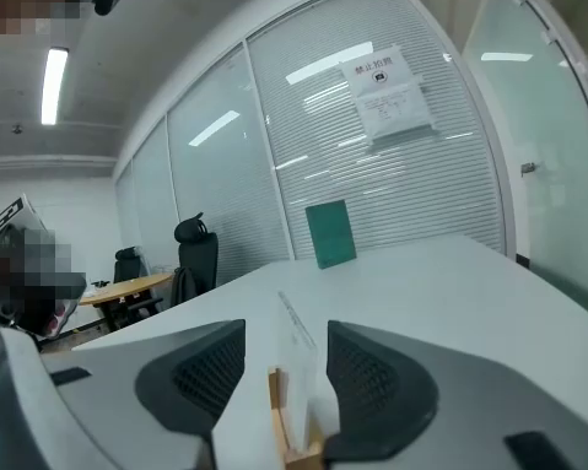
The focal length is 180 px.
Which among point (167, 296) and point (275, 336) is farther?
point (167, 296)

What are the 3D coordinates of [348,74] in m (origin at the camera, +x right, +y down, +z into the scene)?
(0.286, -0.826, 0.755)

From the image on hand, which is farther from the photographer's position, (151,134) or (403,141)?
(151,134)

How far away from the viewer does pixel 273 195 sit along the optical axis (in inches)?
42.16

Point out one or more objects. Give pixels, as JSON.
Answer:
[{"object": "clear plastic card", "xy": [302, 388]}]

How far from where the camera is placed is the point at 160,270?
193.9cm

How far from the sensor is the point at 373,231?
2.815 ft

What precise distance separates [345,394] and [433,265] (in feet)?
1.835

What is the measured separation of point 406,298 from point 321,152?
79.8 cm

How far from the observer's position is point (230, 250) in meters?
1.301

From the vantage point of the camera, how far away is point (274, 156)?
1.030 metres

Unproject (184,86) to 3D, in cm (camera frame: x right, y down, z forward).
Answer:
(-101.7, -140.9, 129.3)

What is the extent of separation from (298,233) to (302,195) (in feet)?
0.700

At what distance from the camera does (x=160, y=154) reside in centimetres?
159.7

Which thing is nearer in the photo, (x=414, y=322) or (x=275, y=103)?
(x=414, y=322)

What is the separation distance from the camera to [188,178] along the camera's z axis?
55.76 inches

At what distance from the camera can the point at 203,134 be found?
4.172 feet

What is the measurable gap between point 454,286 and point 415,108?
2.604ft
